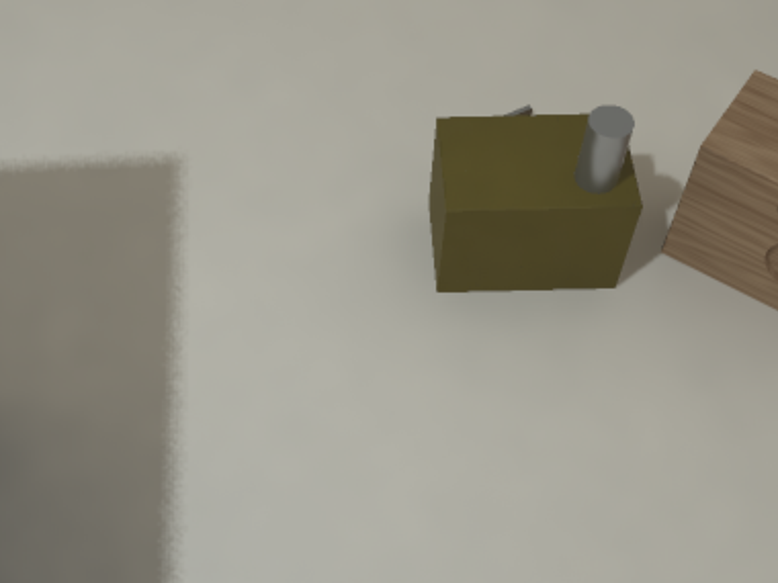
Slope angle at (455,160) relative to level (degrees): 0
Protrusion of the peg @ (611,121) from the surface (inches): 1.0
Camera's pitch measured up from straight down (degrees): 36
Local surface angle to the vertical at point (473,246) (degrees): 0
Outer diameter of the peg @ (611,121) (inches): 0.6
